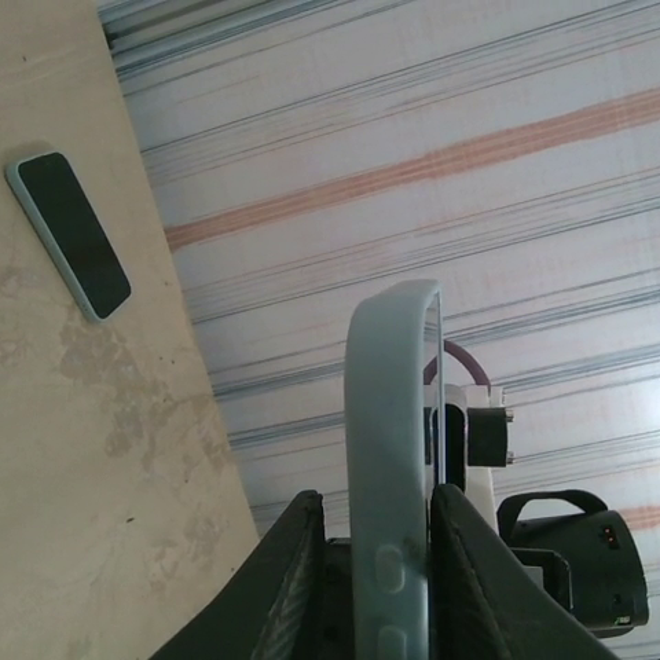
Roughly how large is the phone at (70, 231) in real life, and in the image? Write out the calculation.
Actual size ~ 14.7 cm
Edge pixels: (30, 157), (114, 311)
Size in the image = sqrt((114 - 30)**2 + (311 - 157)**2) = 175 px
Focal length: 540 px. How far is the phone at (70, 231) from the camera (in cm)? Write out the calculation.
Depth = focal length * actual size / size in the image = 540 * 14.7 / 175 = 45.4 cm
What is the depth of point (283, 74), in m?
0.668
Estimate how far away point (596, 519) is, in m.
0.289
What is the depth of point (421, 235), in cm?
69.0
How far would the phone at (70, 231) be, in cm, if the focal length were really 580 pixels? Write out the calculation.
Depth = focal length * actual size / size in the image = 580 * 14.7 / 175 = 48.7 cm
